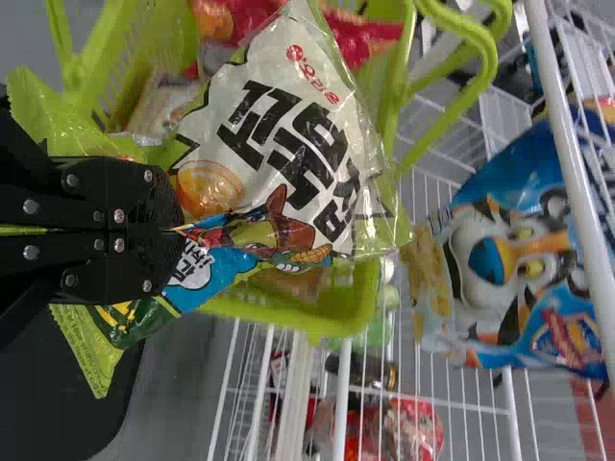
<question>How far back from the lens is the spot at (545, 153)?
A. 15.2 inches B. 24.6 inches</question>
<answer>A. 15.2 inches</answer>
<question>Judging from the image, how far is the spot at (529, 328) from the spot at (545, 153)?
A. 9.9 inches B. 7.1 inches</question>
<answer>B. 7.1 inches</answer>
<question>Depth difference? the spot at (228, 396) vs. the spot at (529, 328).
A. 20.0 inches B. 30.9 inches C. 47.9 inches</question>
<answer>A. 20.0 inches</answer>
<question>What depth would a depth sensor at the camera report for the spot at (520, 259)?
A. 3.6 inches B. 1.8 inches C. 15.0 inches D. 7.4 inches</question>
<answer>C. 15.0 inches</answer>
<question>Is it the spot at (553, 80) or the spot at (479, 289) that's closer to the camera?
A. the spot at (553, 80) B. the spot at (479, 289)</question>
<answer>A. the spot at (553, 80)</answer>
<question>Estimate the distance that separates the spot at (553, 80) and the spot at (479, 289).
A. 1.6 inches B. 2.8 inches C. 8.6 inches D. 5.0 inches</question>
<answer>C. 8.6 inches</answer>
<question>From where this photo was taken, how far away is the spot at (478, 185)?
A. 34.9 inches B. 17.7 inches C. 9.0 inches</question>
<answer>B. 17.7 inches</answer>
